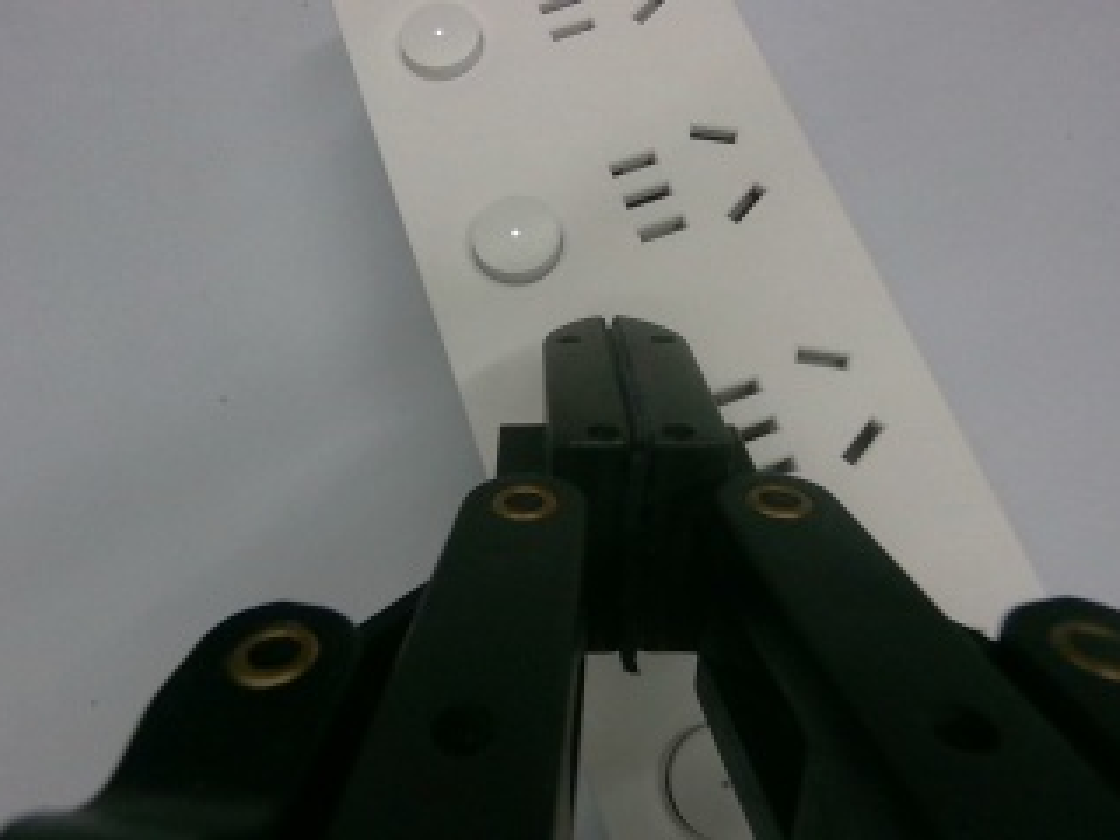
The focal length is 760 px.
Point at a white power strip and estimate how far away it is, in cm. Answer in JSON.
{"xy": [610, 183], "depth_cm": 12.7}
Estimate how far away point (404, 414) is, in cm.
14.8
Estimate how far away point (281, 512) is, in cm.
14.4
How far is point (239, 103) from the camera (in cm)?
17.3
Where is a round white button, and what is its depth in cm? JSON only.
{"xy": [435, 61], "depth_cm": 13.4}
